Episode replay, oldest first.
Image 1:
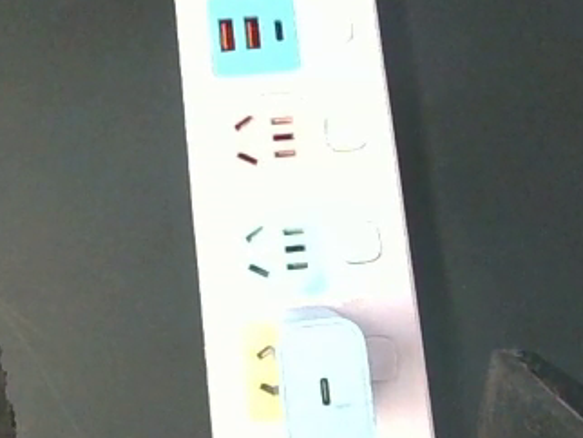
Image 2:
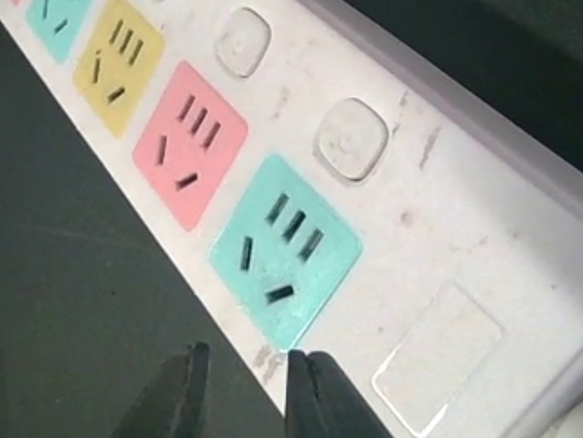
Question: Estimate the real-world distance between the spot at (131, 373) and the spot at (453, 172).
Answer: Around 0.151 m.

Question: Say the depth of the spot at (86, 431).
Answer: Around 0.262 m.

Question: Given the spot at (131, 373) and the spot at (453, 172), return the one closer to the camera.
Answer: The spot at (453, 172).

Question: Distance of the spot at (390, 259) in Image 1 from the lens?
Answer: Around 0.264 m.

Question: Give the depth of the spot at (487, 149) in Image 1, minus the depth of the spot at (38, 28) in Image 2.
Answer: 0.067 m.

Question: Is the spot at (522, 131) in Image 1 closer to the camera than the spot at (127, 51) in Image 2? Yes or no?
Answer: No.

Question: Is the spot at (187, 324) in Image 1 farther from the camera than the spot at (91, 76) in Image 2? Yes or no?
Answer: Yes.

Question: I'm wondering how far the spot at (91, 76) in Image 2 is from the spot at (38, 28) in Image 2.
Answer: Around 0.040 m.

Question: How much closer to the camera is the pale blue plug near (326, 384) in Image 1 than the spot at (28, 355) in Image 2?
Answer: 0.071 m.

